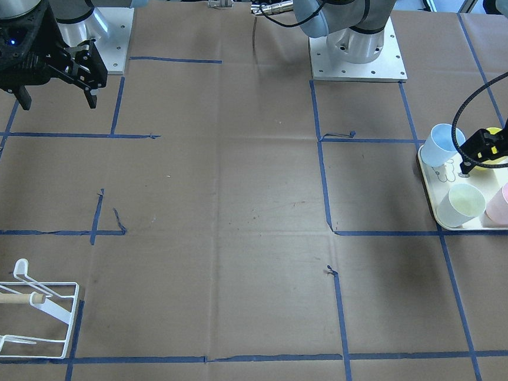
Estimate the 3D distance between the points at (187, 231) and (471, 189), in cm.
64.7
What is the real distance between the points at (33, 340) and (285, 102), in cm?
73.5
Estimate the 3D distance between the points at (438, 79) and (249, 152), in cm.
56.2
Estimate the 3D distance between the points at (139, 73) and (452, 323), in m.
0.901
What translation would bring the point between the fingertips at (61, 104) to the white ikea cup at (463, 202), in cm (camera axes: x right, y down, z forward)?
71.5, 16.1, 25.6
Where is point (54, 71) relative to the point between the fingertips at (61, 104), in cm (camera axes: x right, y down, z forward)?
2.7, -2.9, -7.8
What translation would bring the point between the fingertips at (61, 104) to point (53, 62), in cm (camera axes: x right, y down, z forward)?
2.6, -3.9, -7.9
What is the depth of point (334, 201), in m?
0.903
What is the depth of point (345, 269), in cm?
82.9
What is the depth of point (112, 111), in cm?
99.4
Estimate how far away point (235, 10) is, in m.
1.170
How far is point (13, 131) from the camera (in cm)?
95.1
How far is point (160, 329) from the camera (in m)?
0.752
